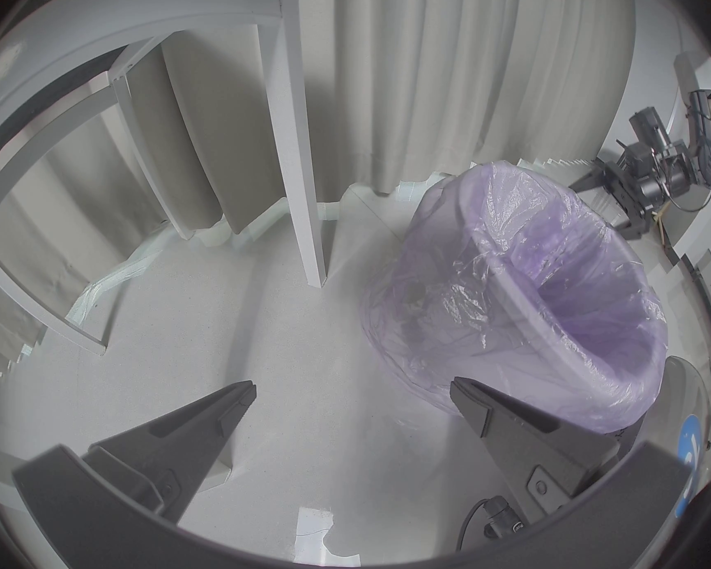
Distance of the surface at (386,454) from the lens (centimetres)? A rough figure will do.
23
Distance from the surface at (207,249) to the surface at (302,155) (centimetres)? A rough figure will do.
38
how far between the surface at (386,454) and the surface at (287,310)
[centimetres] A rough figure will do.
26
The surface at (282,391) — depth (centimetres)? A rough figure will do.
27
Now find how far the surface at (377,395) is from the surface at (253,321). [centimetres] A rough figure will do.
23
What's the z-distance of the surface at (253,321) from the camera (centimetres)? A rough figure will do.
33
